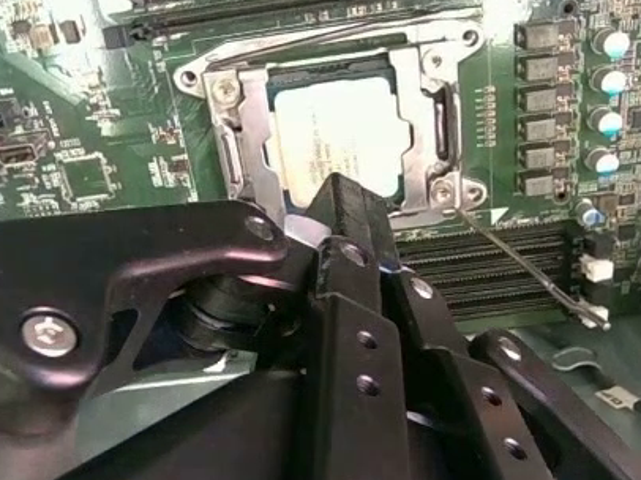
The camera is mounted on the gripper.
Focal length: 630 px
Measure how far the point at [471, 201] and the point at [635, 146] are from each other. (in cm) Digits only.
6.1
Given 10 centimeters, is the point at [471, 201] nearer the camera than that?
No
Going by depth from the camera, is the point at [8, 225] the nearer one relative to the point at [635, 146]?
Yes
Compute the depth of the point at [578, 343] in camera coordinates. (in cm) Digits only.
25.2
Looking at this photo, what's the depth of the point at [0, 46], in cm? Digits only.
20.7
need distance the point at [578, 343] to the point at [51, 231]
(in cm) Digits only.
22.2
Length of the straight line joining the point at [0, 46] and the point at [8, 225], in cm? Digits only.
15.5
Distance of the point at [160, 223] from the lens, in cm? Digits only.
9.9
